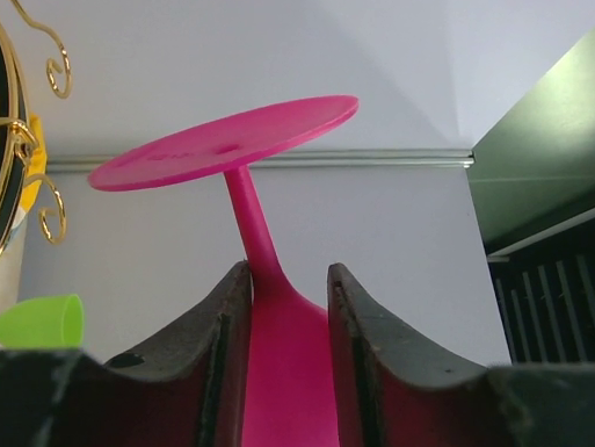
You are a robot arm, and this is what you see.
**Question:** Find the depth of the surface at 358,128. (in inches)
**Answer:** 36.4

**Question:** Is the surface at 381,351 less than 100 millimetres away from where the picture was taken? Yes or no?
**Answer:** yes

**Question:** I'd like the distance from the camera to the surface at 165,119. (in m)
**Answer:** 0.829

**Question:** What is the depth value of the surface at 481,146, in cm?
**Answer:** 142.9

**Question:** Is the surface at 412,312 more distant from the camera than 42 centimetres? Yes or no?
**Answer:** yes

